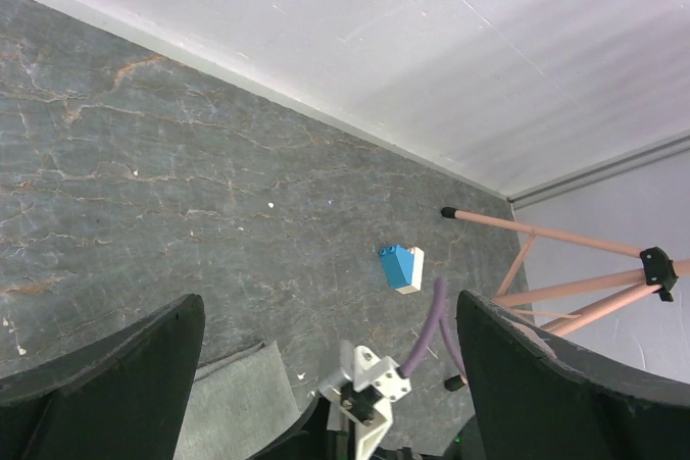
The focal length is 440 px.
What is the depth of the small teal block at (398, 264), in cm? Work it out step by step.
Actual size ~ 5.7 cm
Endpoints: (393, 246), (405, 285)
Apparent size = sqrt((405 - 393)**2 + (285 - 246)**2) = 41 px
Distance from the camera = focal length * actual size / apparent size = 440 * 5.7 / 41 = 61.2 cm
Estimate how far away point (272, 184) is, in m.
0.544
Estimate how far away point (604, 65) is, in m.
0.602
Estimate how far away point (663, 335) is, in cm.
76.9
